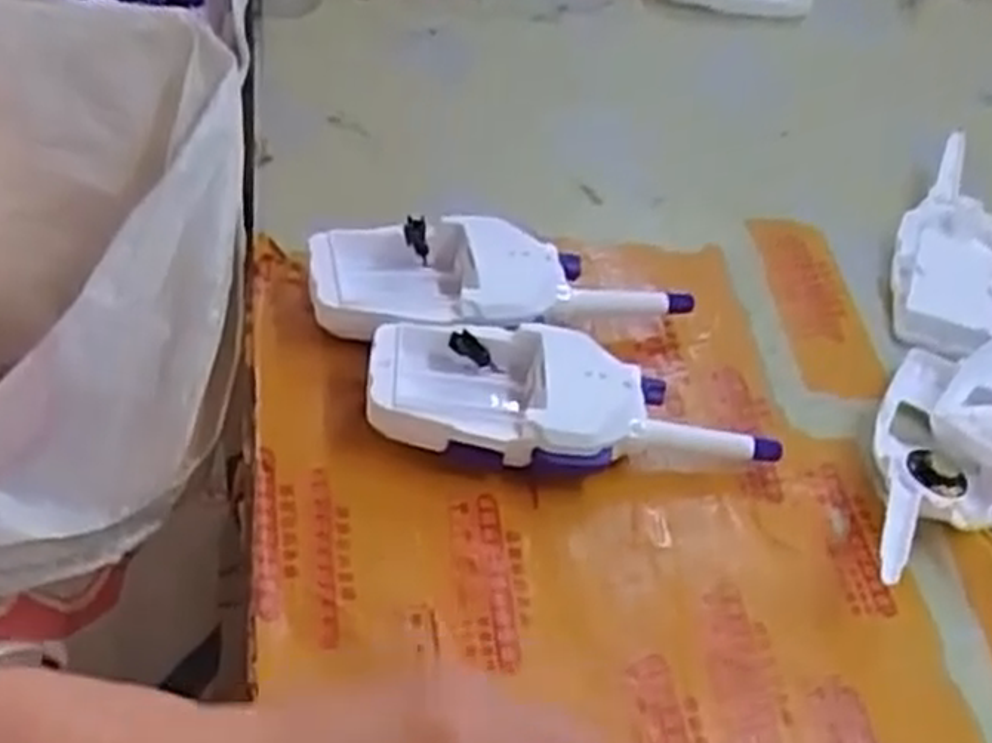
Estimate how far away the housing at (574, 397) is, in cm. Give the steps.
Edges: (372, 430), (780, 443)
Actual size ≈ 16.8 cm
Apparent size = √((780 − 372)² + (443 − 430)²) = 408 px
Focal length ≈ 1100 px
Distance = focal length × actual size ÷ apparent size = 1100 × 16.8 ÷ 408 = 45.3 cm
